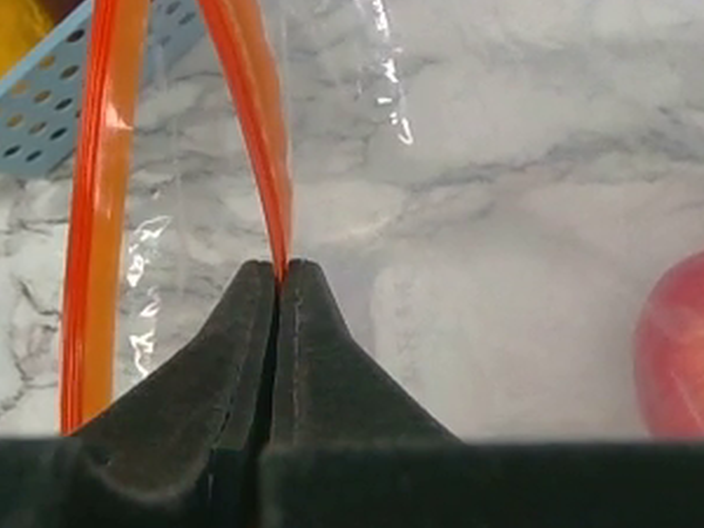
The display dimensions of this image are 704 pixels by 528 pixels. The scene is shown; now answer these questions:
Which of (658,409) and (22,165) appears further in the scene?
(22,165)

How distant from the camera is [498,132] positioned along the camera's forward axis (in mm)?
356

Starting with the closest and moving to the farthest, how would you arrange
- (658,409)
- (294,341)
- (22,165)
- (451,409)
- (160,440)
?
1. (160,440)
2. (294,341)
3. (658,409)
4. (451,409)
5. (22,165)

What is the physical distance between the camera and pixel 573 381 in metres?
0.344

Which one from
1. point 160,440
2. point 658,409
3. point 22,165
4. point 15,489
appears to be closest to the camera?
point 15,489

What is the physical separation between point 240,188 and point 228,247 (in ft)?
0.082

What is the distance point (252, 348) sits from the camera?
0.105 m

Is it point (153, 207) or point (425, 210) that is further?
point (153, 207)

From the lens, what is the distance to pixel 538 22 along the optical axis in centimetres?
35.5

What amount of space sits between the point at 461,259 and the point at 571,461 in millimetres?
325

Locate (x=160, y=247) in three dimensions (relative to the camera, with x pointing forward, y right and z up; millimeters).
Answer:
(394, -82, 7)

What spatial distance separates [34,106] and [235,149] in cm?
8.5

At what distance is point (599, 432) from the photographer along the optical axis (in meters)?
0.341

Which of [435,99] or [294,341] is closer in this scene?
[294,341]

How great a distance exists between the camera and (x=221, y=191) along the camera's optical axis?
0.387m

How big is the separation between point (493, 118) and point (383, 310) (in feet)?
0.284

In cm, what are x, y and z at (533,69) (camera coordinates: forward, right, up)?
(35.4, 7.0, 7.6)

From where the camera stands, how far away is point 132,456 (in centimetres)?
7.5

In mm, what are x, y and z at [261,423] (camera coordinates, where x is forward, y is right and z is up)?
(87, -8, -15)

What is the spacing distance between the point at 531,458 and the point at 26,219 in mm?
410

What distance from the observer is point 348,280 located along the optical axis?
0.370 metres

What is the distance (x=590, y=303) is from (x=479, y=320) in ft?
0.134

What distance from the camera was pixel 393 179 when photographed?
367 millimetres
